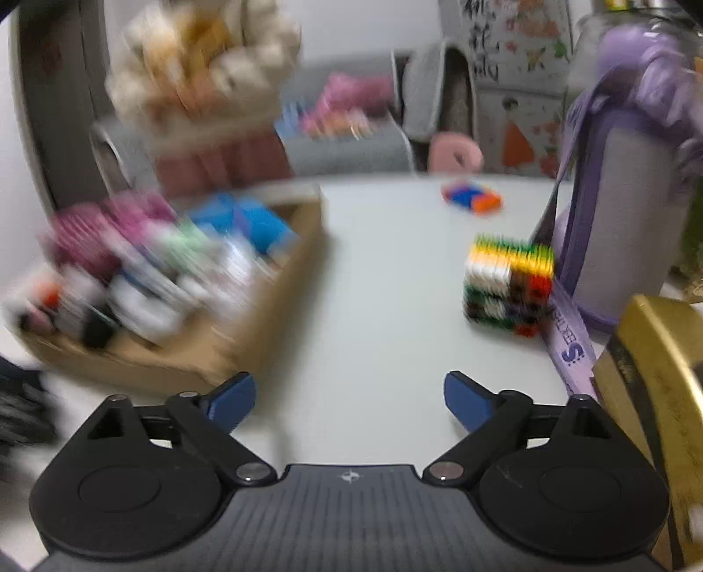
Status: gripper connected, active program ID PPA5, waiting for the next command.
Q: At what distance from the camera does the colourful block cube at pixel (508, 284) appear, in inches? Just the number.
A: 7
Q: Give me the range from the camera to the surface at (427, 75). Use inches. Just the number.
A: 31
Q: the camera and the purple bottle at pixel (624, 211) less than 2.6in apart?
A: No.
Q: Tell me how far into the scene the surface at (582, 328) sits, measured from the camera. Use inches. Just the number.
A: 6
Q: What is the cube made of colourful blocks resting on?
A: The colourful cube is resting on the white table.
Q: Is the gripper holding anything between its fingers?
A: No, it's empty.
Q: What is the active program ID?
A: It's PPA5.
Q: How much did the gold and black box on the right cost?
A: I can't tell the price of that box from the photo.
